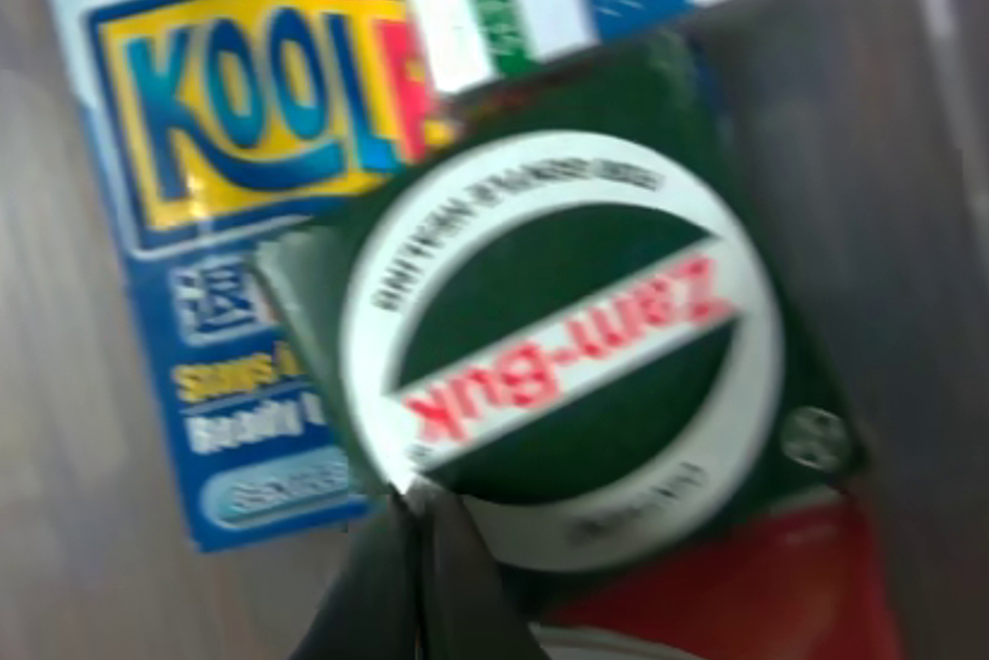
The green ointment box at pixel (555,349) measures 59 mm across.
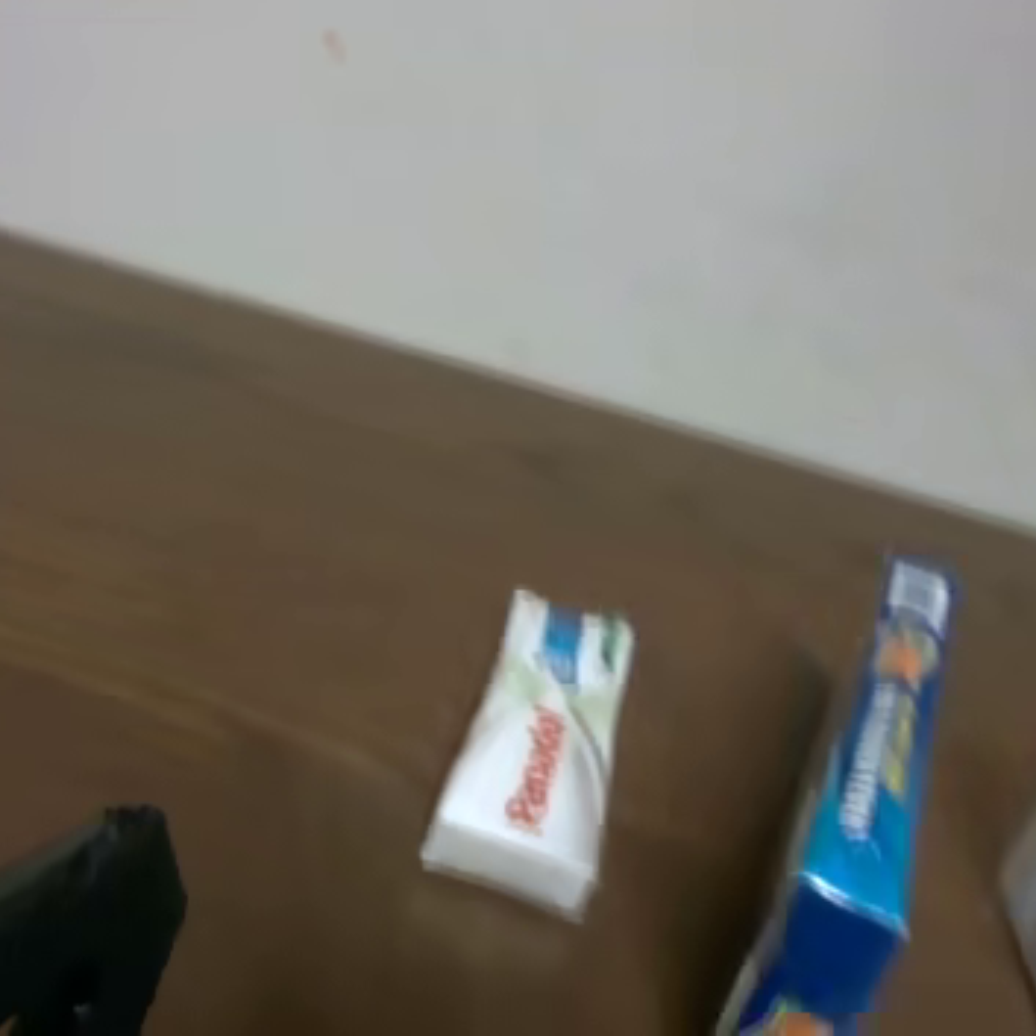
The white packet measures 47 mm across.
